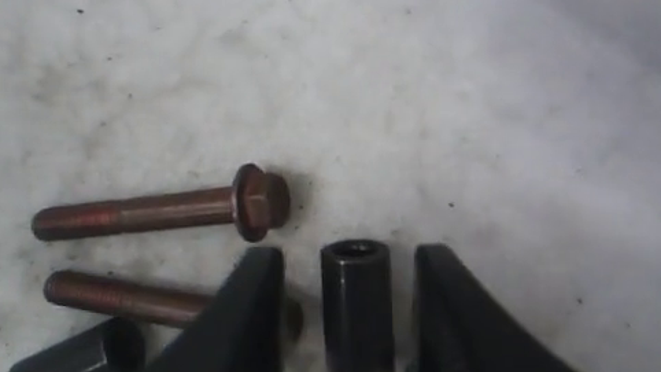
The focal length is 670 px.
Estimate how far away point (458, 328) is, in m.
0.088
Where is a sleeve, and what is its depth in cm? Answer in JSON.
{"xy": [358, 323], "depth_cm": 16.4}
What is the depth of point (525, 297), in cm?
17.0
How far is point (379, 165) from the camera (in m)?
0.176
